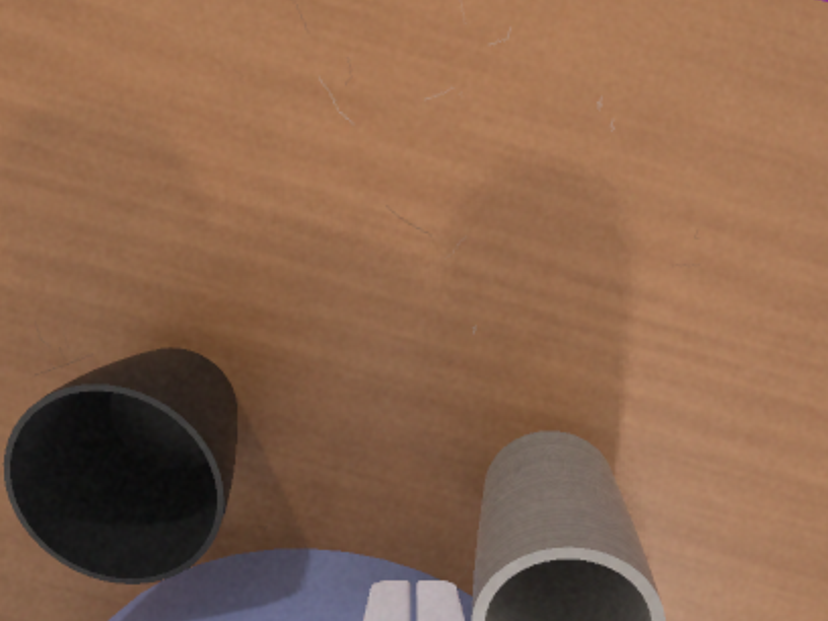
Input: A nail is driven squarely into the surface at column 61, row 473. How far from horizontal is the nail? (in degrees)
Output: 10 deg
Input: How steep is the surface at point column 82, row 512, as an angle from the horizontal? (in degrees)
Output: 81 deg
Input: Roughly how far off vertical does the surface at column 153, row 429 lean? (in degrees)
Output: 90 deg
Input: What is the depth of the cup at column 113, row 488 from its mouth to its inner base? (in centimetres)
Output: 4.0 cm
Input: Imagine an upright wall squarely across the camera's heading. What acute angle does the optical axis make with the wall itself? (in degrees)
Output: 18 deg
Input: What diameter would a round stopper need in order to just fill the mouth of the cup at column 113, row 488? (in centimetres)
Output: 4.7 cm
